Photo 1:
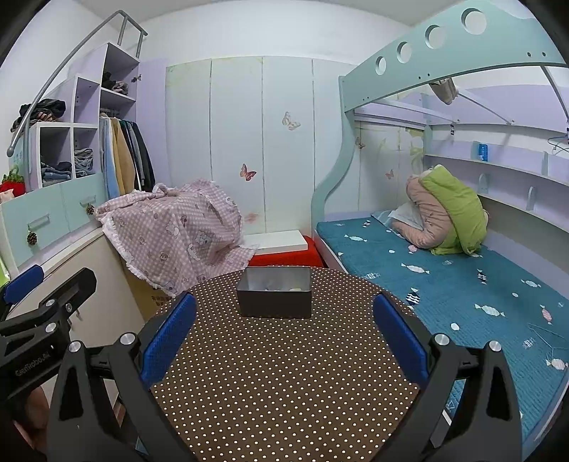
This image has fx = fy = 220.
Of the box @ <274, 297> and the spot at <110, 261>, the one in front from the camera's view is the box @ <274, 297>.
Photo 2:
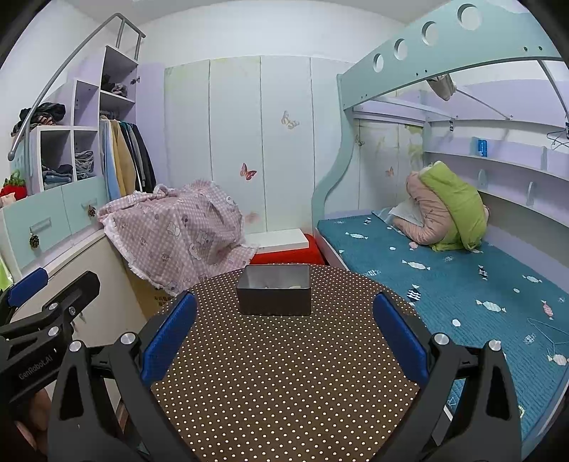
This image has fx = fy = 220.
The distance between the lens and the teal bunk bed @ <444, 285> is 2.7 ft.
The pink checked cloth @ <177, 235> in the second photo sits 3.0 ft from the camera.
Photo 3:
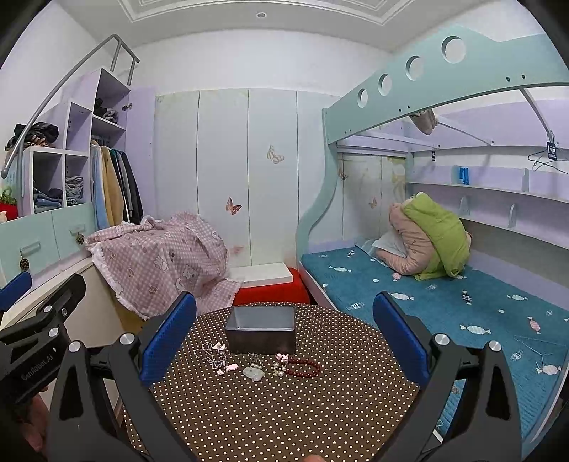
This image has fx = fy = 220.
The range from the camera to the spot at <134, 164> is 4.4 ft.
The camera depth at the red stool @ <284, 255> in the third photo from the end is 4.8 ft.
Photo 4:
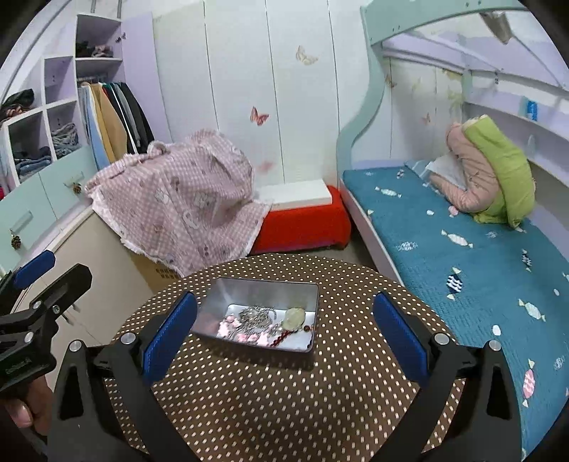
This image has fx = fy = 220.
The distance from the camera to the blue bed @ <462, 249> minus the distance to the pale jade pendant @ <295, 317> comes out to 1.3 ft.
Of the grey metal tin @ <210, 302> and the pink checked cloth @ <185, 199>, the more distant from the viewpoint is the pink checked cloth.
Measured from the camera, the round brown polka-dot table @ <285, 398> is 0.7 ft away.
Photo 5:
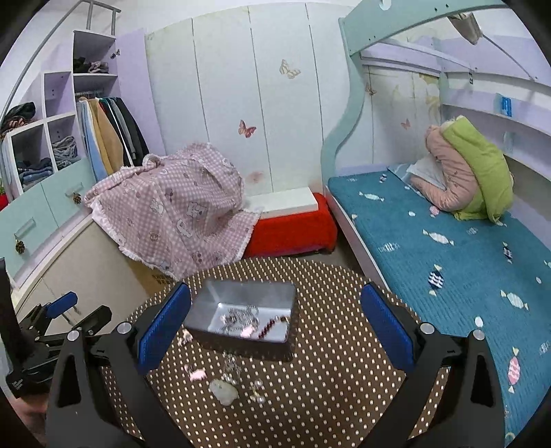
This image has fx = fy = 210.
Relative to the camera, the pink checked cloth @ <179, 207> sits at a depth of 2.8 ft.
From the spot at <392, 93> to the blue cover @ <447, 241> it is 3.7 ft.
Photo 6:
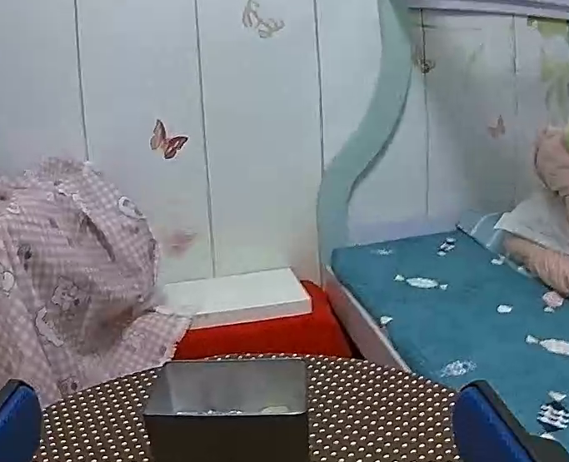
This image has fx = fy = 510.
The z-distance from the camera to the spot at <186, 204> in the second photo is 3.3 ft.
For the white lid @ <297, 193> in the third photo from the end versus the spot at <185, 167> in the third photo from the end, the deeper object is the white lid @ <297, 193> in the third photo from the end.
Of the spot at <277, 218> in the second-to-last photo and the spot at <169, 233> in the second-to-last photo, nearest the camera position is the spot at <169, 233> in the second-to-last photo.
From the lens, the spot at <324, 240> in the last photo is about 5.9 ft away.
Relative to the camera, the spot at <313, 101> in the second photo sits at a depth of 4.8 ft.
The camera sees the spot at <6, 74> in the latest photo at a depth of 4.8 ft.
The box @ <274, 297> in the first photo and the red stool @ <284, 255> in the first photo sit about 3.6 ft from each other.
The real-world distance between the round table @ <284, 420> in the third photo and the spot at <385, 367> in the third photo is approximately 0.7 ft.
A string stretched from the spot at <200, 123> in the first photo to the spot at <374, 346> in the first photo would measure 5.5 ft.
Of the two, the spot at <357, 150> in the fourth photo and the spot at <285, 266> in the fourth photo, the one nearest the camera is the spot at <285, 266> in the fourth photo.
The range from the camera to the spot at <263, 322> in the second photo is 1.3 ft.
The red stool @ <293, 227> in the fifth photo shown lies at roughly 4.3 ft from the camera.
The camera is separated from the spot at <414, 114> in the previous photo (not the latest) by 4.1 ft.
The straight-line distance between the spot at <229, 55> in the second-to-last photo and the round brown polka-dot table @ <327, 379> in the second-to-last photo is 5.3 ft.
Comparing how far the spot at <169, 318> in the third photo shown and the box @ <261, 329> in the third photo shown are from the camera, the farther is the box @ <261, 329> in the third photo shown.
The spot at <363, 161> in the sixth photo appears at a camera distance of 5.8 ft.
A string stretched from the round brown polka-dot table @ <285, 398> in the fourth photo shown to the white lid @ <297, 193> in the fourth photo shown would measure 4.0 ft.
